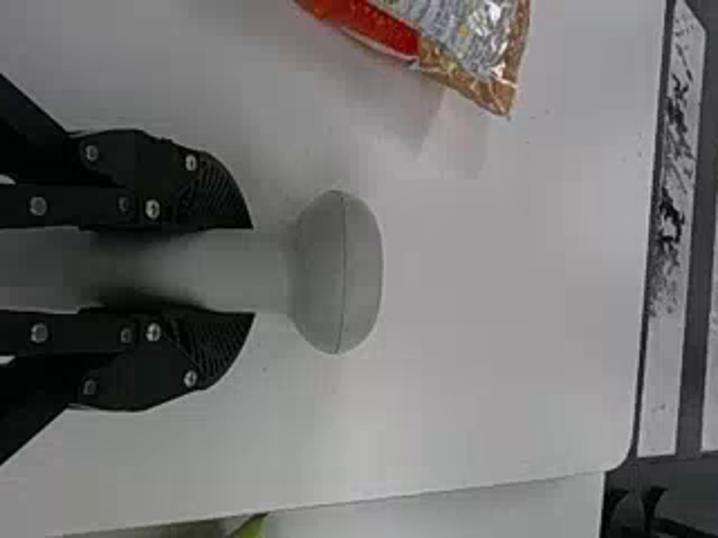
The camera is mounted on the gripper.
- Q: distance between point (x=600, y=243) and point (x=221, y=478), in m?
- 0.371 m
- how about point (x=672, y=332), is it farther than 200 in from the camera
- nope
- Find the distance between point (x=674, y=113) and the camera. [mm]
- 2241 mm
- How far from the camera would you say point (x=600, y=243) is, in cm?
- 43.5 cm
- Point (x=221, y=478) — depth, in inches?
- 9.4 in
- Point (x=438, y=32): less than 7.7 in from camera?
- nope
